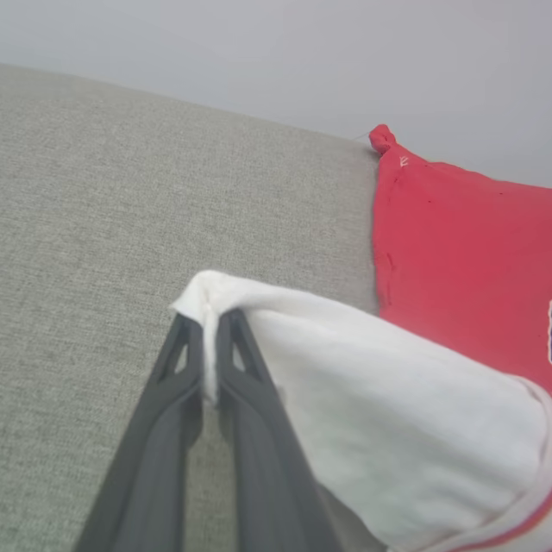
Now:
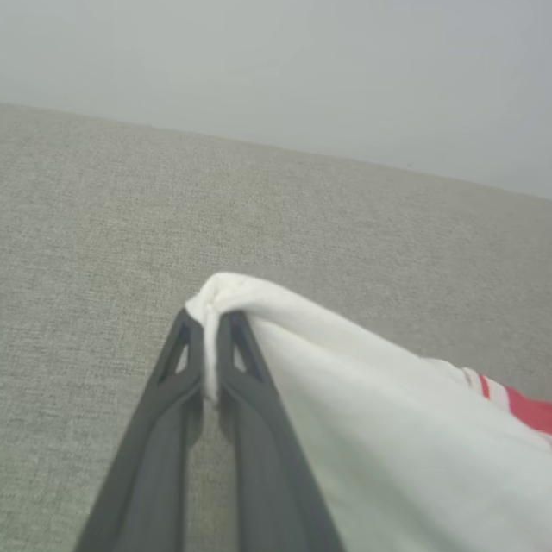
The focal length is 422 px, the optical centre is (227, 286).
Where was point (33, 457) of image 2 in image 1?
[116, 380]
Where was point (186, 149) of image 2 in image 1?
[243, 128]
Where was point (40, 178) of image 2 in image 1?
[110, 143]
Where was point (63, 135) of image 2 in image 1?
[128, 107]
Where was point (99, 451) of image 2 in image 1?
hidden
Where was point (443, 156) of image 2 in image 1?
[487, 158]
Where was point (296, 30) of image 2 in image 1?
[352, 22]
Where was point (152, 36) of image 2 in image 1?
[210, 19]
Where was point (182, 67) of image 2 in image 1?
[237, 52]
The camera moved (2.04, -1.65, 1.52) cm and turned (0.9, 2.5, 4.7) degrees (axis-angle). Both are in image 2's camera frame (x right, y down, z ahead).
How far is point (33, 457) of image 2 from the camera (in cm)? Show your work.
Same point in image 1: (116, 380)
Lens distortion: small
With the camera's turn undone = (116, 380) rotated by (-0.9, -2.5, -4.7) degrees = (104, 398)
Parallax in x = 104 - 33 = 71 px
Pixels from centre = 104 - 227 = -123 px
Depth = (focal length · move right - pixels from centre · move ahead) / parallax = (422 · 2.04 - (-123) · 1.52) / 71 = (860.88 - (-186.96)) / 71 = 1047.84 / 71 = 14.8 cm
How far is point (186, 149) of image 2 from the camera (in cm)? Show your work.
Same point in image 1: (243, 128)
Lens distortion: small
With the camera's turn undone = (243, 128) rotated by (-0.9, -2.5, -4.7) degrees = (212, 135)
Parallax in x = 212 - 186 = 26 px
Pixels from centre = 212 - 227 = -15 px
Depth = (focal length · move right - pixels from centre · move ahead) / parallax = (422 · 2.04 - (-15) · 1.52) / 26 = (860.88 - (-22.8)) / 26 = 883.68 / 26 = 34.0 cm
